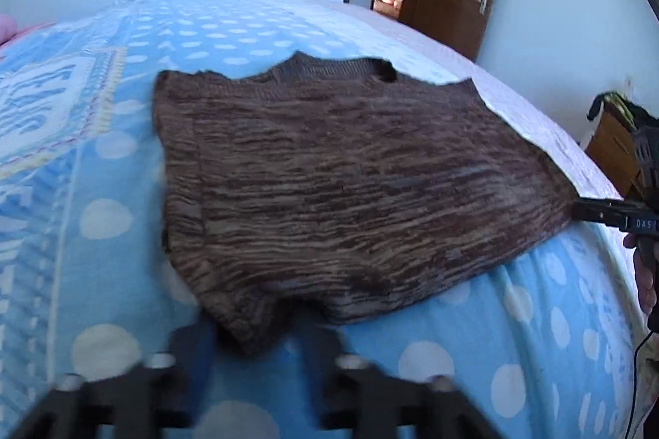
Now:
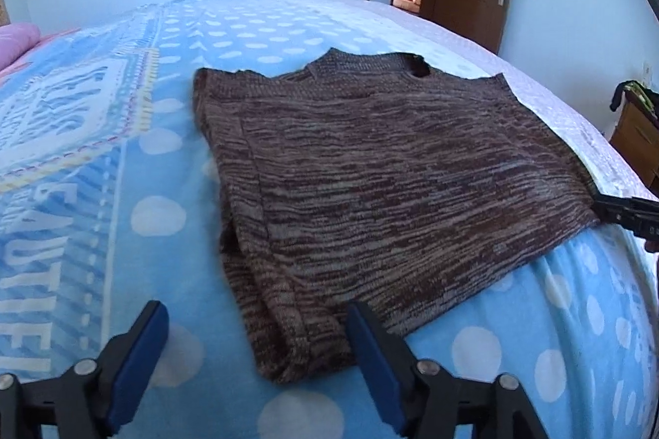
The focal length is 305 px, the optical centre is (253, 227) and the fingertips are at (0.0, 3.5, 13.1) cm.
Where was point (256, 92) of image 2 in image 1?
[213, 93]
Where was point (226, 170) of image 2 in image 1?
[170, 170]
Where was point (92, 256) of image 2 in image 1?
[43, 260]
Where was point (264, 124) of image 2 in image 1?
[217, 126]
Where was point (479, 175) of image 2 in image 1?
[437, 180]
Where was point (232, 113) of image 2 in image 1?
[185, 114]
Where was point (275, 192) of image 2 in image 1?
[217, 191]
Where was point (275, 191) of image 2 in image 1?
[217, 190]
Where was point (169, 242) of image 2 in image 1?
[114, 244]
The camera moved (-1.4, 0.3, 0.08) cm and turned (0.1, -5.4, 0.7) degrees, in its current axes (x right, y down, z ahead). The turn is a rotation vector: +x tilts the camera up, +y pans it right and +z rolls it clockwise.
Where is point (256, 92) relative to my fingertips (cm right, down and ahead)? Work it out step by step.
Match in image 1: (213, 93)
Lens distortion: too large to triangulate
Estimated depth ≈ 23.4 cm
Right of the camera ≈ 0.2 cm
Down from the camera ≈ -11.2 cm
Offset = (right, down, depth) - fingertips = (0.2, -11.2, 23.4) - (0.0, 3.5, 13.1) = (0.2, -14.7, 10.3) cm
Is that point where the fingertips would close? no
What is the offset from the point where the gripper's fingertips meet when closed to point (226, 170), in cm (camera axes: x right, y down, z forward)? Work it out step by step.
Match in image 1: (170, 170)
Lens distortion: too large to triangulate
Estimated depth ≈ 16.0 cm
Right of the camera = (x - centre x) × depth / focal length = (226 - 253) × 16.0 / 305 = -1.4 cm
Down from the camera = (y - centre y) × depth / focal length = (170 - 227) × 16.0 / 305 = -3.0 cm
Offset = (right, down, depth) - fingertips = (-1.4, -3.0, 16.0) - (0.0, 3.5, 13.1) = (-1.4, -6.5, 2.9) cm
Is that point where the fingertips would close? no
